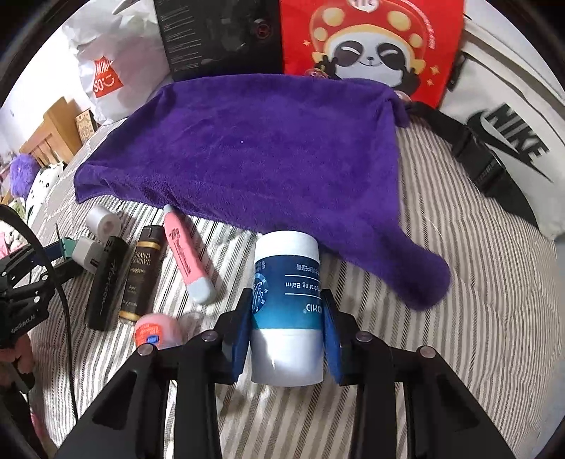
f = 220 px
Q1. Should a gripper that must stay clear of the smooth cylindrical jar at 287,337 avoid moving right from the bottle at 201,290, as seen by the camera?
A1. yes

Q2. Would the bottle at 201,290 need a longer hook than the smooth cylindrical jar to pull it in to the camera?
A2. yes

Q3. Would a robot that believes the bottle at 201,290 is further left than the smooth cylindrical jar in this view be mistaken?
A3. no

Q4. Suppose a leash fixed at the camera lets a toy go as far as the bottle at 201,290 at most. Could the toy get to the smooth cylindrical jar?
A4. yes

